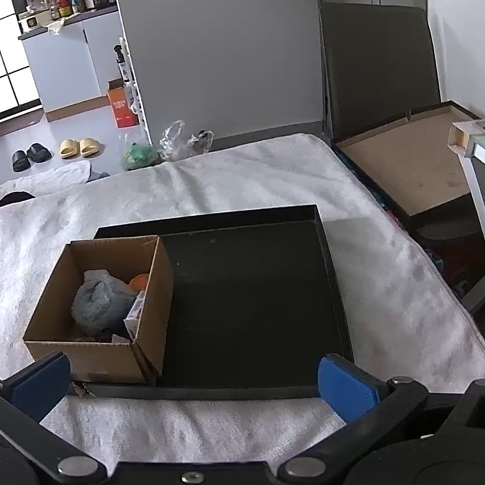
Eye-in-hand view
If only the right half of the picture were blacked out, would the cardboard box seen at (126, 258) be mostly blacked out too? Return JSON.
Answer: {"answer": "no"}
Should a centred tool travel towards or away from the left side of the frame to grab the cardboard box seen at (126, 258)? Return JSON.
Answer: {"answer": "towards"}
